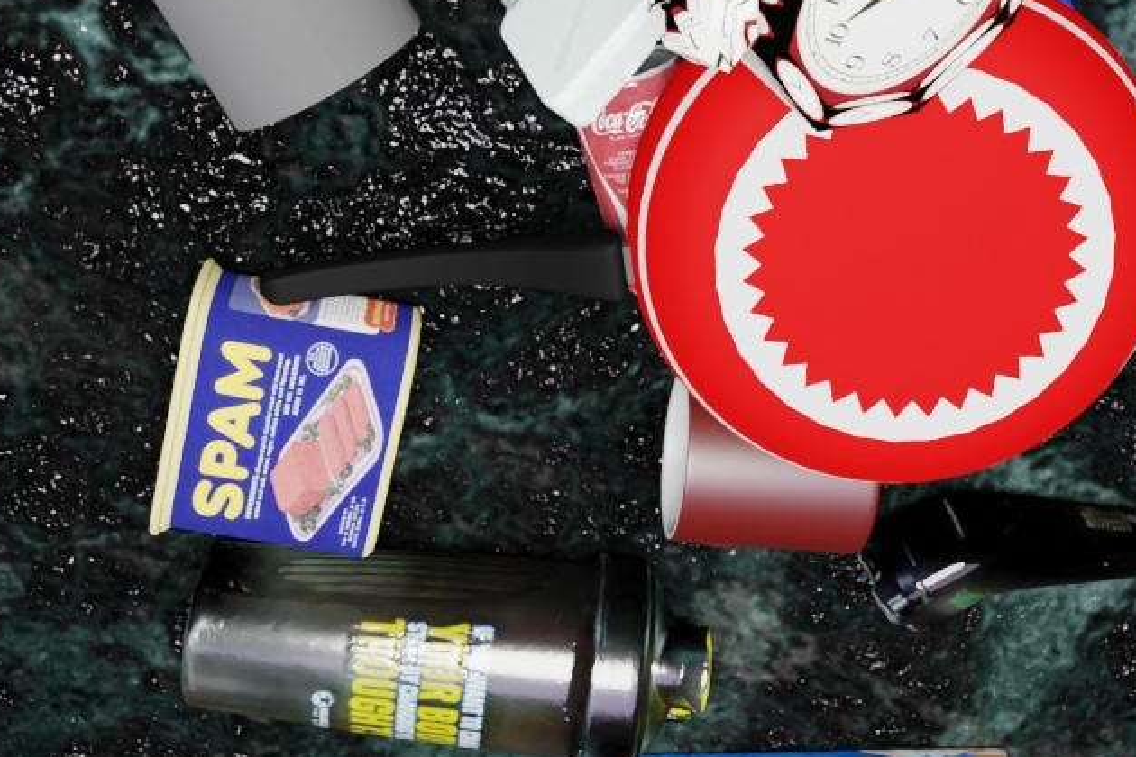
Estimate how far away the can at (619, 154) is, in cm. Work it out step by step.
Edges: (666, 55), (614, 232)
Actual size ≈ 7.6 cm
Apparent size = √((666 − 614)² + (232 − 55)²) = 184 px
Focal length ≈ 1650 px
Distance from the camera = focal length × actual size / apparent size = 1650 × 7.6 / 184 = 68.2 cm
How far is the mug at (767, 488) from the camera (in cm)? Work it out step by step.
Edges: (663, 430), (868, 538)
Actual size ≈ 10.2 cm
Apparent size = √((868 − 663)² + (538 − 430)²) = 232 px
Distance from the camera = focal length × actual size / apparent size = 1650 × 10.2 / 232 = 72.5 cm
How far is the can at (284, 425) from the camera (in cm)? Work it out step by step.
Edges: (211, 259), (153, 534)
Actual size ≈ 11.9 cm
Apparent size = √((211 − 153)² + (534 − 259)²) = 281 px
Distance from the camera = focal length × actual size / apparent size = 1650 × 11.9 / 281 = 69.9 cm
